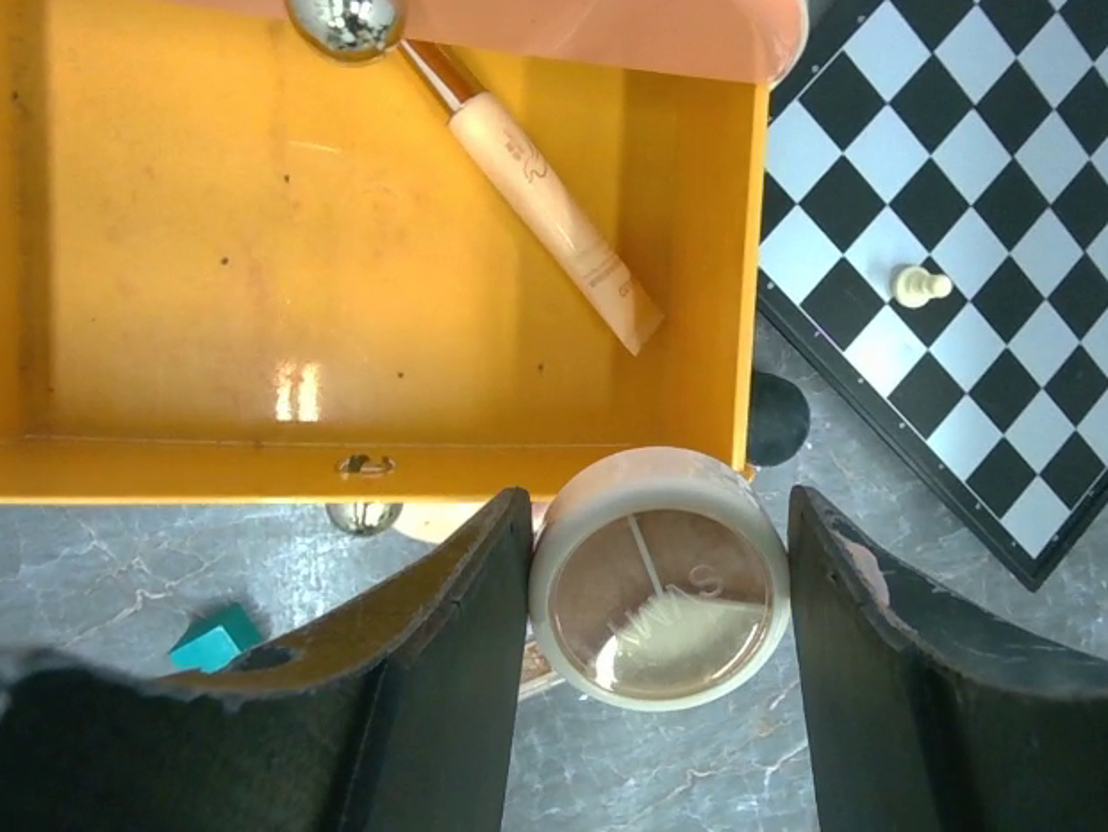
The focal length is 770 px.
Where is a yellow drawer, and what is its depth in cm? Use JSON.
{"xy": [234, 291], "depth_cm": 24.8}
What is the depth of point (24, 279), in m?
0.232
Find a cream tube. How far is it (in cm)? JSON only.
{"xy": [504, 152], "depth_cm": 24.8}
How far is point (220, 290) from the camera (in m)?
0.247
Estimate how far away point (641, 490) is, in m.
0.133
